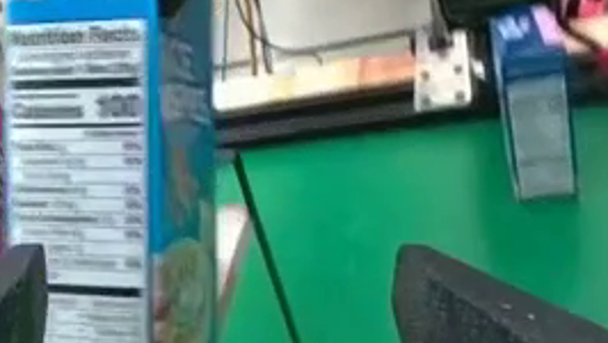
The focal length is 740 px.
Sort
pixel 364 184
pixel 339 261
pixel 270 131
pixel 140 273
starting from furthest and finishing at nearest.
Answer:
pixel 270 131, pixel 364 184, pixel 339 261, pixel 140 273

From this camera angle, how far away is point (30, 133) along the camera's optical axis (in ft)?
0.596

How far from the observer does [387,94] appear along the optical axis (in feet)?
2.511

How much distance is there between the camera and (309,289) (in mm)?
565

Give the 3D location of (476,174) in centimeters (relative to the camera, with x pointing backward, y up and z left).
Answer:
(-64.0, -0.2, -13.5)

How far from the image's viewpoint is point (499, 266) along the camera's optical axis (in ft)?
1.786

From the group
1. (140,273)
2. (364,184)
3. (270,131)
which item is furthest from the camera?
(270,131)

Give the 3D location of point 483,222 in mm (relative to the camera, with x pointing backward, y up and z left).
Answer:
(-589, -38, -129)

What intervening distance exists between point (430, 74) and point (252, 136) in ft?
0.604

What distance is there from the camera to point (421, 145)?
0.694m

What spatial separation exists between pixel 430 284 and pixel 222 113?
72.9 cm

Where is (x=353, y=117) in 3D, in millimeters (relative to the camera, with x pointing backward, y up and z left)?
(-740, 52, -44)

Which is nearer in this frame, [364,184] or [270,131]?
[364,184]

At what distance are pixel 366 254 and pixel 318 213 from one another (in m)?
0.071

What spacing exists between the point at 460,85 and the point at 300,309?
291 millimetres

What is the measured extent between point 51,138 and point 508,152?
1.526ft

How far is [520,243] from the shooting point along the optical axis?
56.1 cm

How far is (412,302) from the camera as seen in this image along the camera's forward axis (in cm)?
10.5

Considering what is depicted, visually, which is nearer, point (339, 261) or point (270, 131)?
point (339, 261)

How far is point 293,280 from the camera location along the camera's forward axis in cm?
57.6

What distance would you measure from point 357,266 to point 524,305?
488 mm

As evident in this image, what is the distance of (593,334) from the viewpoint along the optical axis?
0.083 m
